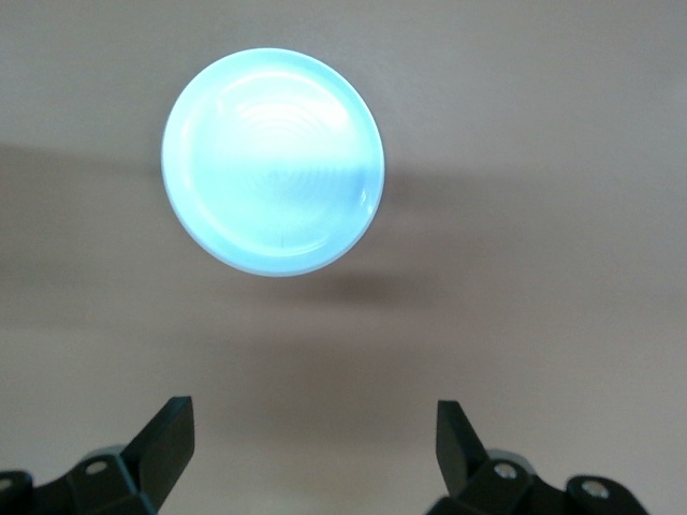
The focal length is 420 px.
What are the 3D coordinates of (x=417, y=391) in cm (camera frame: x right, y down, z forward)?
(7.3, 13.7, 42.9)

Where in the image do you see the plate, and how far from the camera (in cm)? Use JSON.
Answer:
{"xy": [273, 163], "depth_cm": 36.7}

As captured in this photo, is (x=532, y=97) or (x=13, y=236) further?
(x=13, y=236)

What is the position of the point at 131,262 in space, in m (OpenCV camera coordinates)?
(-0.206, 0.003, 0.396)

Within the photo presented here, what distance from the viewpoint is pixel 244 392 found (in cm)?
43.4

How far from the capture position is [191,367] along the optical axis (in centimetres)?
42.7

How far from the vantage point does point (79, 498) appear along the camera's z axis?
0.313ft

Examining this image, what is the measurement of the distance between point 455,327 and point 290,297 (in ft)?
0.540

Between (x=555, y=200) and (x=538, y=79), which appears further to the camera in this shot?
(x=555, y=200)

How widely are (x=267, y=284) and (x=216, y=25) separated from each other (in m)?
0.228

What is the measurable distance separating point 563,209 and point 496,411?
217mm

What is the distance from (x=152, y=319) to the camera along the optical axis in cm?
41.2

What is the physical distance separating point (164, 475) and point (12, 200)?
1.242 feet

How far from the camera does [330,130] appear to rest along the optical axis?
357mm

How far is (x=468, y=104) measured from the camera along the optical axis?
35.1 centimetres

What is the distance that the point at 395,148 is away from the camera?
0.363 m

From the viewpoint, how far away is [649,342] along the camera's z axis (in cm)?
40.9
